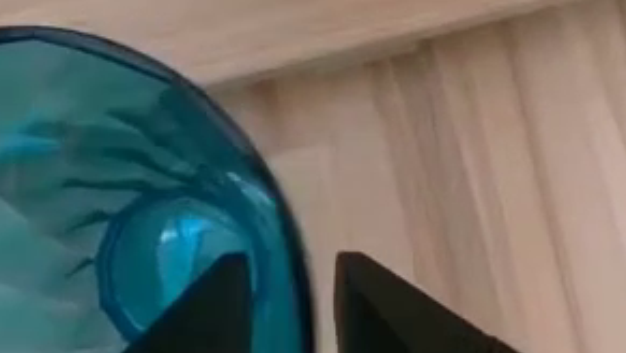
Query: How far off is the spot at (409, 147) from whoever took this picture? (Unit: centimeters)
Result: around 25.5 centimeters
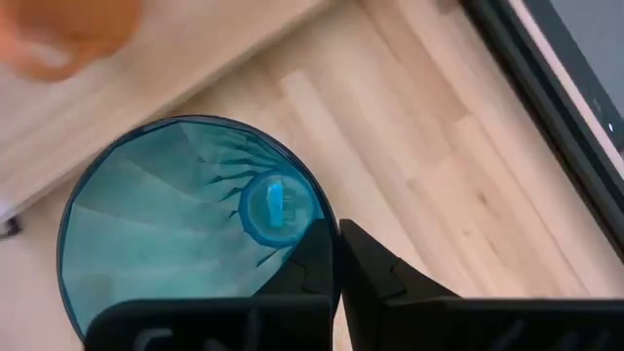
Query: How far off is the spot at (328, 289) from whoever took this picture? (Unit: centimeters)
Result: around 6.2 centimeters
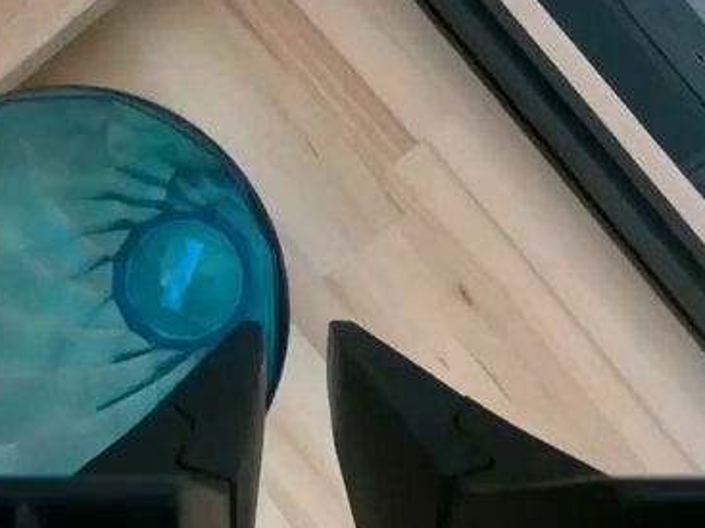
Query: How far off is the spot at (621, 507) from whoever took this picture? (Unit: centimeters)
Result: around 3.8 centimeters
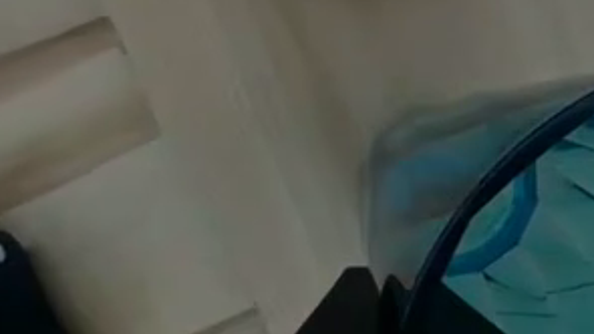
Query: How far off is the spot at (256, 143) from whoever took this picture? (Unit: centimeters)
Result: around 27.4 centimeters
